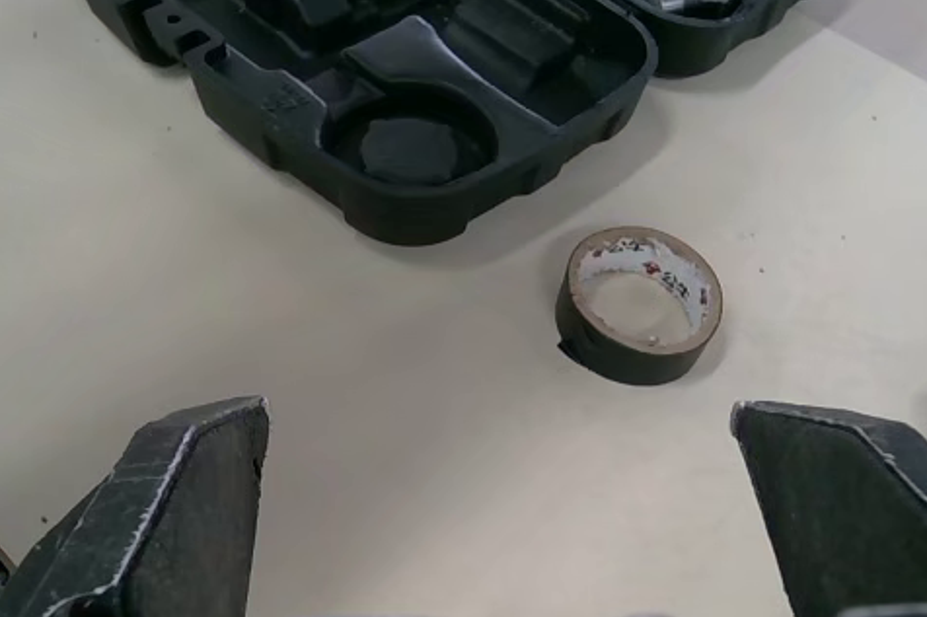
<question>Grasp planning: width of the black tape roll?
[A] 7.2 cm
[B] 4.8 cm</question>
<answer>[B]</answer>
<question>From this vantage point, how far off is the black tape roll?
[A] 24.4 cm
[B] 48.8 cm
[C] 6.1 cm
[D] 12.2 cm</question>
<answer>[A]</answer>
